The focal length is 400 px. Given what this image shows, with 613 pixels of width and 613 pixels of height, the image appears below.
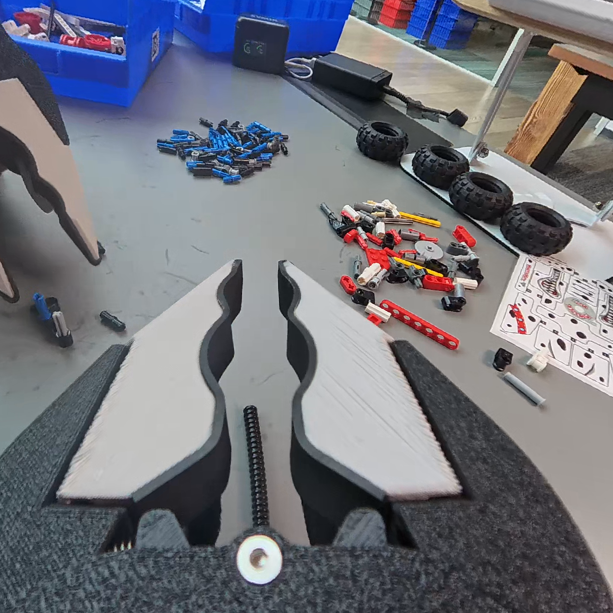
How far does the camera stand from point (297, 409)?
79 millimetres

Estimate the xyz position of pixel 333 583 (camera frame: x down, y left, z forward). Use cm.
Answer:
(3.5, -0.3, 5.0)

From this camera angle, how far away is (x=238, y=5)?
1.833ft

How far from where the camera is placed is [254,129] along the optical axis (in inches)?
16.80

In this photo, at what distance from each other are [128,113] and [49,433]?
1.387 feet

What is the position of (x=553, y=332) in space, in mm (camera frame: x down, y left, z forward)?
(18, -173, 306)

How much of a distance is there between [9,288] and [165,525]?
0.587 ft

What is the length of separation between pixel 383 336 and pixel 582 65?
1760mm

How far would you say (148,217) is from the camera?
28.8cm

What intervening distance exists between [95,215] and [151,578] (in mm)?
285

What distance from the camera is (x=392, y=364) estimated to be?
0.092 meters

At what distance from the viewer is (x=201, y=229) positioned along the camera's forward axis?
295 mm

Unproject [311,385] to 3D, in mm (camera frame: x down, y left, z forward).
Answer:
(17, 0, 85)

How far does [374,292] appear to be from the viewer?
0.292 meters

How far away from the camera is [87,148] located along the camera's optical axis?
33.5cm

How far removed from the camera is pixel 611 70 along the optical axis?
4.462ft
